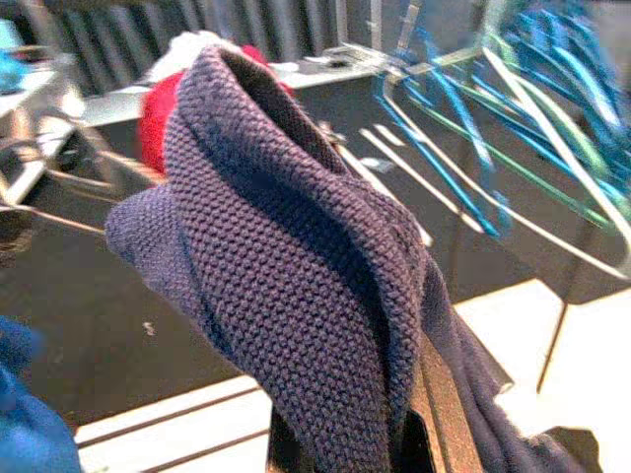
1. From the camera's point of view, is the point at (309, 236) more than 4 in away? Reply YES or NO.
NO
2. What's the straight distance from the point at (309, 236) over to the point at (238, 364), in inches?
0.9 in
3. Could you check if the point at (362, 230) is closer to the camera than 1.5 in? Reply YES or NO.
NO
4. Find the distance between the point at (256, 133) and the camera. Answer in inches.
2.5 in
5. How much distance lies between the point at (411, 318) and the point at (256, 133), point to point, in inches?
1.5 in
